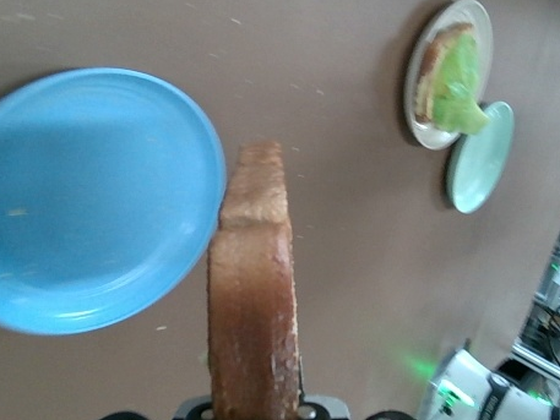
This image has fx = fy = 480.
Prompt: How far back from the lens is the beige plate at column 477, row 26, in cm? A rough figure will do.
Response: 63 centimetres.

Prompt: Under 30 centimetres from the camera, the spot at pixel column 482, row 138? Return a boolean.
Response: false

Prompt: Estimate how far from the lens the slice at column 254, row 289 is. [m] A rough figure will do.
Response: About 0.10 metres from the camera.

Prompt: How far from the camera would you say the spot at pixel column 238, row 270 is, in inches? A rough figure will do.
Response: I'd estimate 4 inches.

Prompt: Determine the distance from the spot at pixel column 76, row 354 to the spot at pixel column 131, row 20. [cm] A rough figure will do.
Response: That's roughly 27 centimetres.

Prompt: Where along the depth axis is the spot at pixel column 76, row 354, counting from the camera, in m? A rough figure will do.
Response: Somewhere near 0.40 metres.

